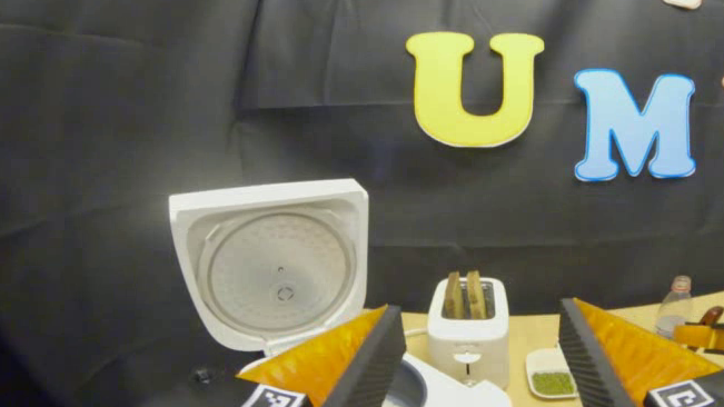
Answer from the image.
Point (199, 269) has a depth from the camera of 38.1 centimetres.
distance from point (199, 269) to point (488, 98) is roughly 77.9 centimetres
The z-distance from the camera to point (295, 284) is 49.2 centimetres.
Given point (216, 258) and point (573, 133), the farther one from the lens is point (573, 133).
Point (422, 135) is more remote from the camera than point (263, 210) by 47.4 centimetres.
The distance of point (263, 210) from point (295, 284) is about 14.5 centimetres.
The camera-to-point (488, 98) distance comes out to 82.0 centimetres.
